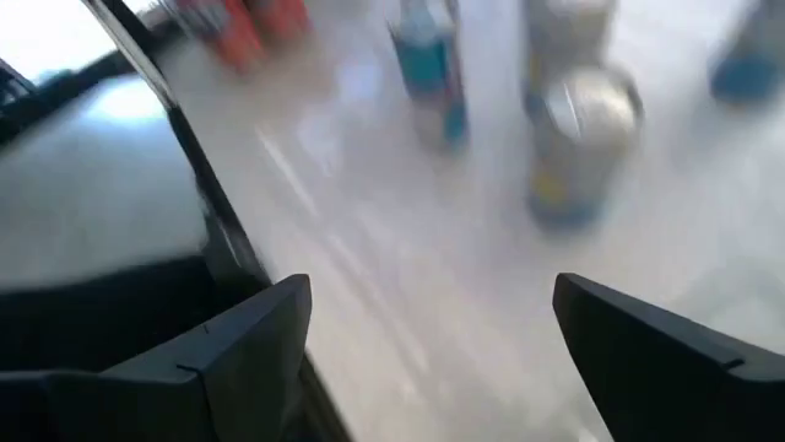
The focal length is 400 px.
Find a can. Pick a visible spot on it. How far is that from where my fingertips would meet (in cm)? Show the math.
Where the fingertips would meet: pixel (436, 290), depth ~ 10.9 cm
Can: pixel (586, 124), depth ~ 23.3 cm
Ahead = object depth - fingertip depth = 23.3 - 10.9 = 12.4 cm
Right of the fingertips ~ 10.0 cm
Down from the fingertips ~ -7.6 cm
Distance = sqrt(ahead**2 + right**2 + down**2) = sqrt(12.4**2 + 10.0**2 + (-7.6)**2) = 17.6 cm
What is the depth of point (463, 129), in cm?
39.4
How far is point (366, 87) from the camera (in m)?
0.468
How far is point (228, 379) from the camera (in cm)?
6.5
